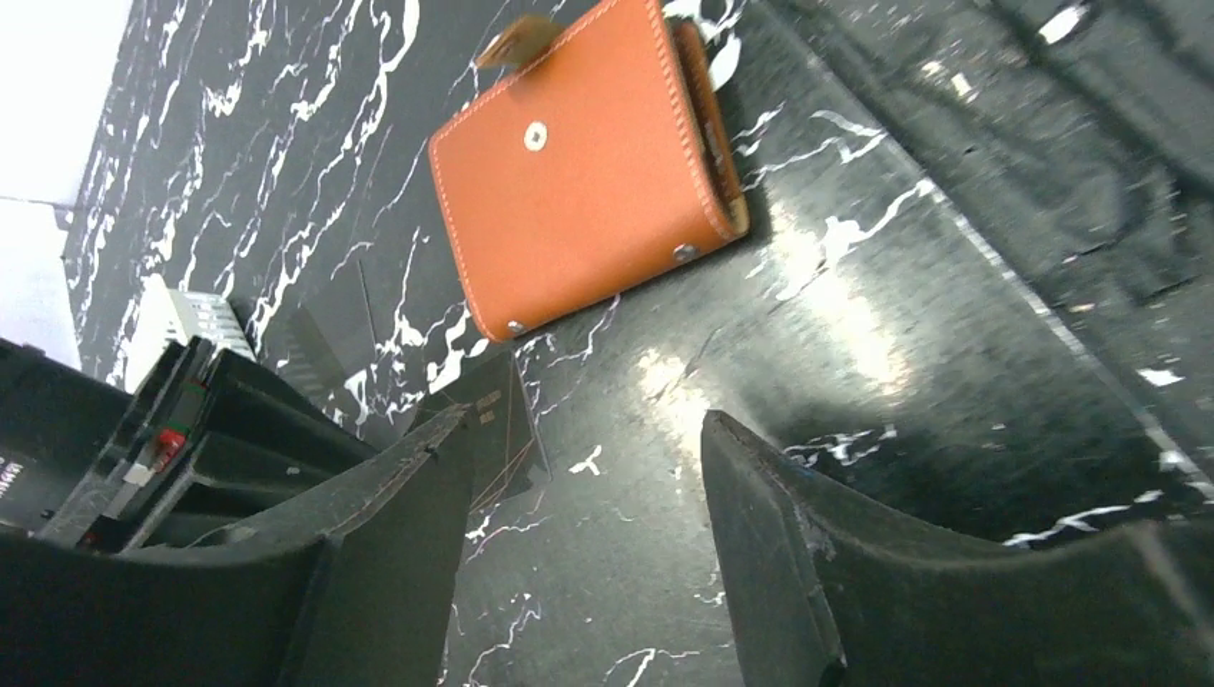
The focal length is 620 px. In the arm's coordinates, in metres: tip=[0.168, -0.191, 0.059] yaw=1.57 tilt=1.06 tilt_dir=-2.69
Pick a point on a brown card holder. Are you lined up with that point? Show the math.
Brown card holder: at (587, 185)
Going straight down, the gripper lands at: (688, 410)
Gap right in the image ~ -0.023 m
Gap up in the image ~ 0.068 m
Image right, in the arm's axes = (cos(yaw), sin(yaw)) = (cos(1.57), sin(1.57)) = (0.001, 1.000)
Image up, in the arm's axes = (-sin(yaw), cos(yaw)) = (-1.000, 0.001)
Move = gap right * image right + gap up * image up = -0.023 * (0.001, 1.000) + 0.068 * (-1.000, 0.001) = (-0.068, -0.023) m
Target = tip + move = (0.168, -0.191) + (-0.068, -0.023) = (0.100, -0.214) m
Length of the move = sqrt((-0.068)**2 + (-0.023)**2) = 0.072 m
Lined up (within 0.02 m)? 0.072 >= 0.02, so no
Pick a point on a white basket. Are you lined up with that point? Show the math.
White basket: at (179, 314)
Going straight down, the gripper lands at: (688, 410)
Gap right in the image ~ -0.330 m
Gap up in the image ~ 0.044 m
Image right, in the arm's axes = (cos(yaw), sin(yaw)) = (cos(1.57), sin(1.57)) = (0.001, 1.000)
Image up, in the arm's axes = (-sin(yaw), cos(yaw)) = (-1.000, 0.001)
Move = gap right * image right + gap up * image up = -0.330 * (0.001, 1.000) + 0.044 * (-1.000, 0.001) = (-0.044, -0.330) m
Target = tip + move = (0.168, -0.191) + (-0.044, -0.330) = (0.124, -0.521) m
Length of the move = sqrt((-0.044)**2 + (-0.330)**2) = 0.333 m
Lined up (within 0.02 m)? 0.333 >= 0.02, so no
